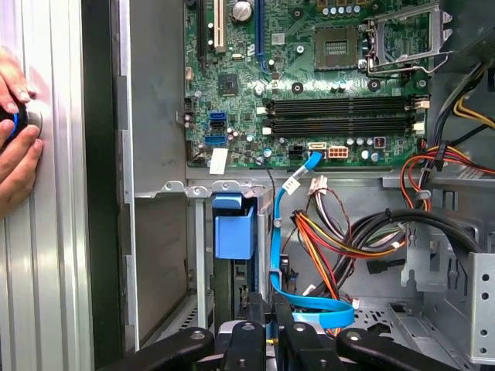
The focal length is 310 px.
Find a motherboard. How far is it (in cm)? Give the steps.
Position in the image: (286, 84)
Opposite edges: (186, 84), (428, 84)
Size in the image = 428 − 186 = 242 px
True size ≈ 24.7 cm
Depth = focal length × true size / size in the image = 310 × 24.7 / 242 = 31.6 cm
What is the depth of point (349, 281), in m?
0.335
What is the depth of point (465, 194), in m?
0.233
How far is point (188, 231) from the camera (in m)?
0.356
